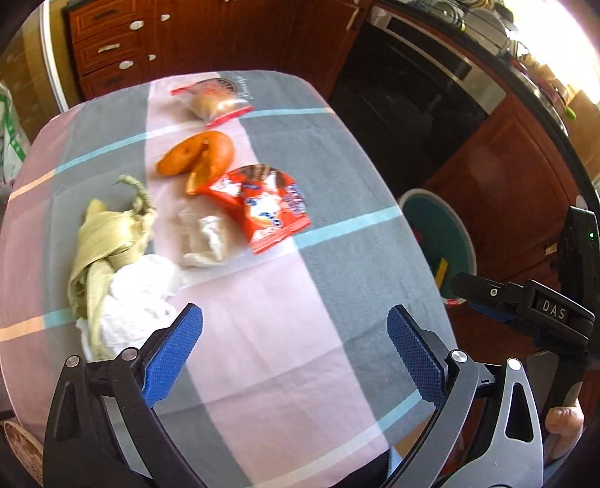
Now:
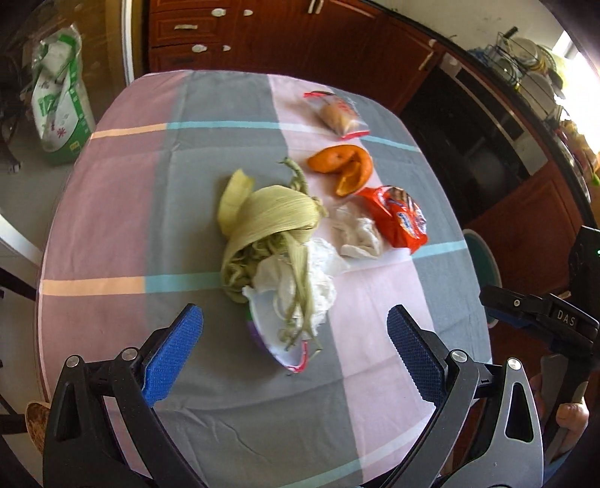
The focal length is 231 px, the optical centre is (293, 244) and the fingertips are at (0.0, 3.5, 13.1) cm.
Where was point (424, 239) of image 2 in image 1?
[298, 223]
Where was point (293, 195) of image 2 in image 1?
[107, 220]
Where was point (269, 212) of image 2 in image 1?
[85, 245]
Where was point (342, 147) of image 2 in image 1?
[191, 139]
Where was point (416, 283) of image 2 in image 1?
[305, 280]
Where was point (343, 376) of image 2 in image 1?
[202, 402]
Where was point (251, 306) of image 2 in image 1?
[81, 336]
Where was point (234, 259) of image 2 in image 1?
[77, 292]
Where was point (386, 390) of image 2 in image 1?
[269, 417]
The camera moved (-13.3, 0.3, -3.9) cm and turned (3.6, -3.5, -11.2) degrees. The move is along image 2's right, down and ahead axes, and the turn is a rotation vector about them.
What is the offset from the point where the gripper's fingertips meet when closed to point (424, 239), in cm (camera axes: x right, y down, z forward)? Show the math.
In image 1: (298, 223)
Lens distortion: too large to triangulate
Depth by eye ≈ 24.2 cm
Right of the camera ≈ 15.5 cm
Down from the camera ≈ -0.6 cm
Offset = (right, down, depth) − fingertips = (15.5, -0.6, 24.2) − (0.0, 3.5, 13.1) = (15.5, -4.1, 11.1) cm
Between the fingers? no
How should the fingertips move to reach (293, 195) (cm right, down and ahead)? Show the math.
In image 1: (107, 220)
Lens distortion: too large to triangulate
Depth by eye ≈ 18.6 cm
Right of the camera = (x − centre x) × depth ÷ focal length = (293 − 293) × 18.6 ÷ 231 = 0.0 cm
Down from the camera = (y − centre y) × depth ÷ focal length = (195 − 244) × 18.6 ÷ 231 = -3.9 cm
Offset = (right, down, depth) − fingertips = (0.0, -3.9, 18.6) − (0.0, 3.5, 13.1) = (0.0, -7.4, 5.5) cm
Between the fingers? no
